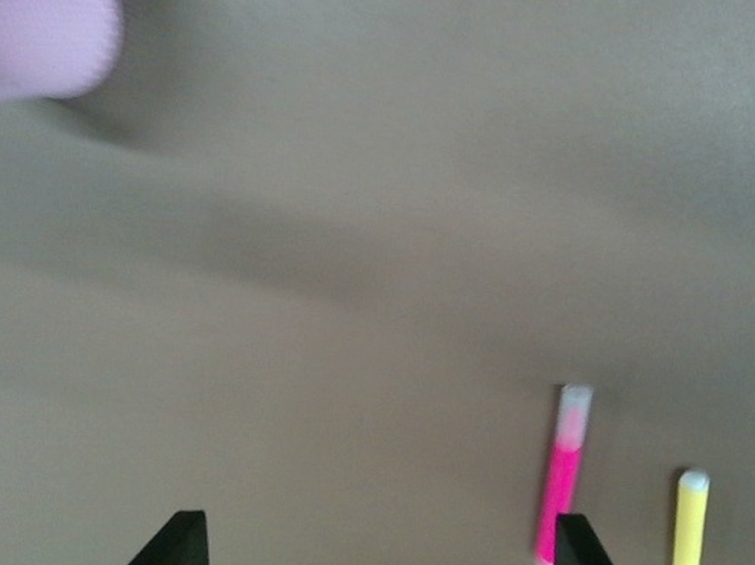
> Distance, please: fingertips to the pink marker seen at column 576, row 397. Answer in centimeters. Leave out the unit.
18.7
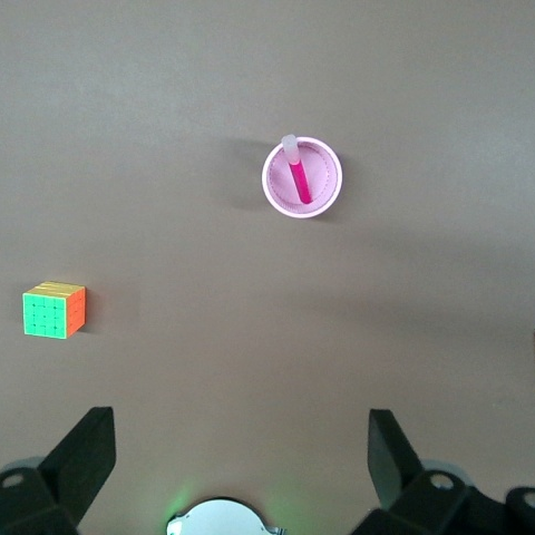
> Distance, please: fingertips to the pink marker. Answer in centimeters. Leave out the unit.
36.2
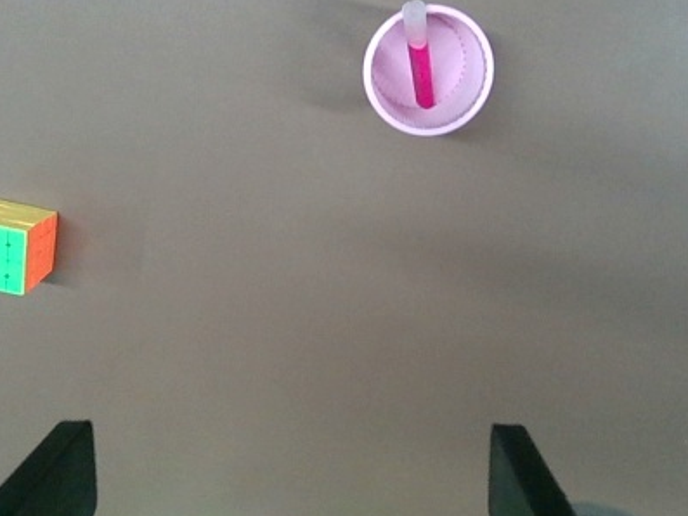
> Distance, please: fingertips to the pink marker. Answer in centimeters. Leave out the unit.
34.5
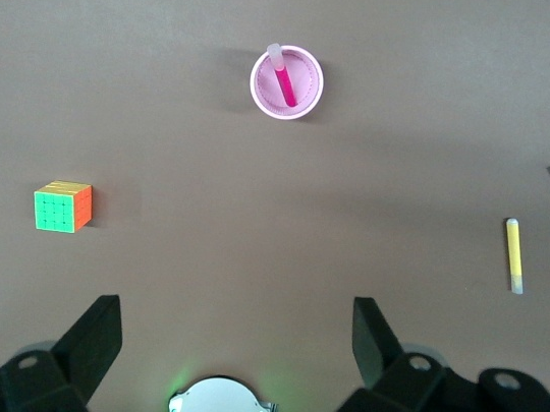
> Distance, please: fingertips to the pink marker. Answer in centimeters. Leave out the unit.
37.0
